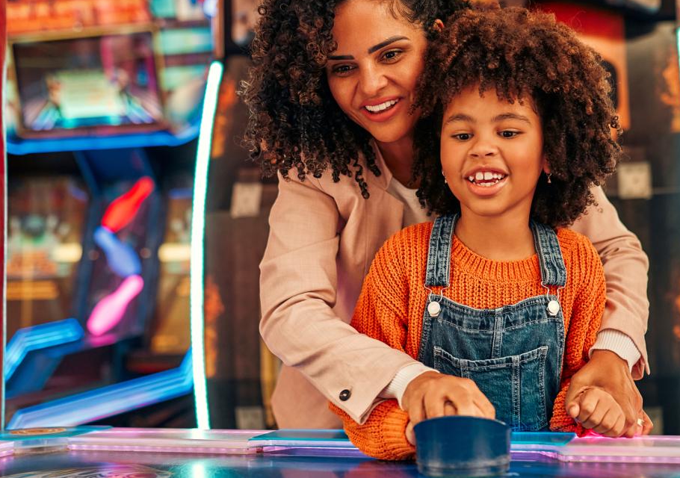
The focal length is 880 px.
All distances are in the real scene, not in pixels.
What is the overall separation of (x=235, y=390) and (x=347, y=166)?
0.73 metres

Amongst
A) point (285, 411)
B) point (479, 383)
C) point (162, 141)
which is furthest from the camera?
point (162, 141)

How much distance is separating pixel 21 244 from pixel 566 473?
10.8 ft

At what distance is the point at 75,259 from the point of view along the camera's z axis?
3559 millimetres

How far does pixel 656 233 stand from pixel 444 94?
2.51 feet

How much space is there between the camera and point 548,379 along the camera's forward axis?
1003 millimetres

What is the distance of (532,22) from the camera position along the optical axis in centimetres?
107

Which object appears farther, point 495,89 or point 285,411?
point 285,411

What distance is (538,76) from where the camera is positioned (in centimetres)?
102

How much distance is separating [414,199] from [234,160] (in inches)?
27.6

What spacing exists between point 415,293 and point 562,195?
0.24 m

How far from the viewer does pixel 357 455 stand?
86 cm

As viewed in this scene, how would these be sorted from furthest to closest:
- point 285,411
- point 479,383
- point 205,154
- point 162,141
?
point 162,141
point 205,154
point 285,411
point 479,383

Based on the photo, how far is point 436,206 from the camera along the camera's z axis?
1154 mm

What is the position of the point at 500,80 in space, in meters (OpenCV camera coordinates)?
(0.19, -0.18, 1.01)

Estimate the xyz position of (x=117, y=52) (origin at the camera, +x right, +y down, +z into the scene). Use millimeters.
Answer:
(-827, -696, 3313)

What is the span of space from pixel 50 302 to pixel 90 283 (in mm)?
201

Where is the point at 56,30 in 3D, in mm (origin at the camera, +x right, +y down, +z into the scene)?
(-1064, -783, 3351)

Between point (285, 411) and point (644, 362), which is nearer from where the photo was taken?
point (644, 362)

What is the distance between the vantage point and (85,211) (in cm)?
358

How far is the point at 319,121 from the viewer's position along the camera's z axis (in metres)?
1.20

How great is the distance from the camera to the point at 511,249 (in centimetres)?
104

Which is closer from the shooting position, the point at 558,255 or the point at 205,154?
the point at 558,255
